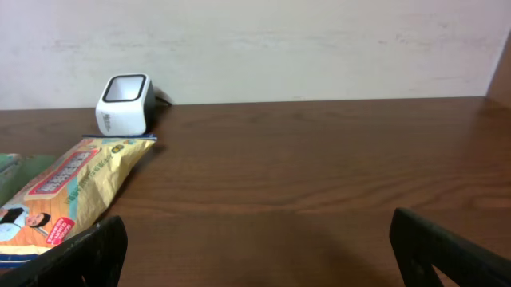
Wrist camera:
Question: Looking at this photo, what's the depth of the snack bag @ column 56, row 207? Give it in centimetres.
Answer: 27.9 cm

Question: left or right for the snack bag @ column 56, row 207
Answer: Left

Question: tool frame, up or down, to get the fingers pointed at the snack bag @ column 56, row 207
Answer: Down

